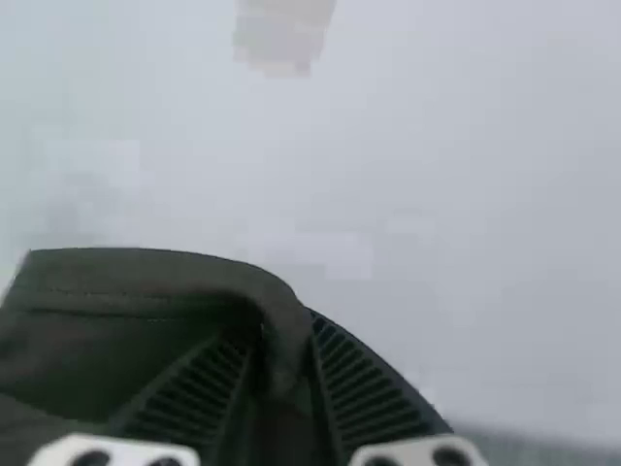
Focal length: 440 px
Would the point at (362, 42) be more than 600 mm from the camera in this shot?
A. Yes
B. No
B.

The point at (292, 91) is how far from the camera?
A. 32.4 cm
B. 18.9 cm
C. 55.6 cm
A.

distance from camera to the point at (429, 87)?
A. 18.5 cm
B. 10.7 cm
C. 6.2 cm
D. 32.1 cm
D.

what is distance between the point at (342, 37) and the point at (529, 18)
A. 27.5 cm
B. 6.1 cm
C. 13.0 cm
C.

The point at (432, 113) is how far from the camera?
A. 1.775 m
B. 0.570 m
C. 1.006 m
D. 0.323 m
D.

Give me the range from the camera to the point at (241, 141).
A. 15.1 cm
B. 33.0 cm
B.

